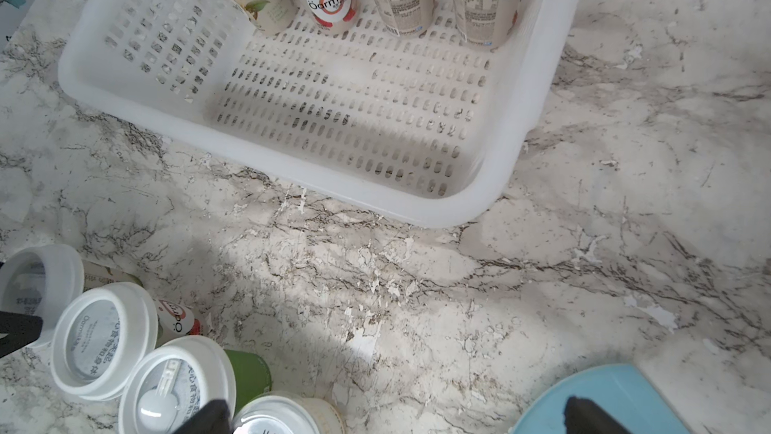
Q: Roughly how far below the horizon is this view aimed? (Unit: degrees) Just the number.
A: 68
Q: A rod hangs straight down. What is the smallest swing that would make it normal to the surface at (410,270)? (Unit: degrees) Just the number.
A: 0
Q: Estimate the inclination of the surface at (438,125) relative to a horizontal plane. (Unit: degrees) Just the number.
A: 1
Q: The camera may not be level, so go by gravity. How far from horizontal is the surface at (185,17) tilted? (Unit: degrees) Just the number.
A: 86
